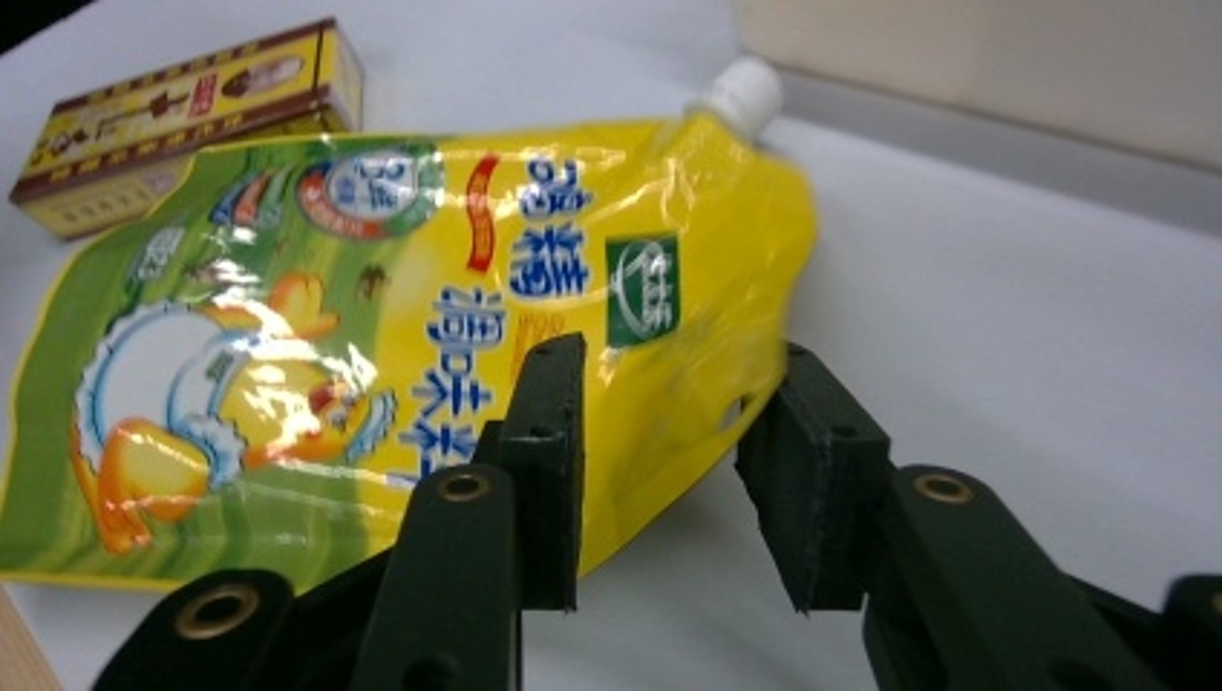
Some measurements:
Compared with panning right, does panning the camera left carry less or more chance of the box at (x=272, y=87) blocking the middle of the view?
More.
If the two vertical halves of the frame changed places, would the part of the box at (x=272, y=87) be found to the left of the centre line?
No.
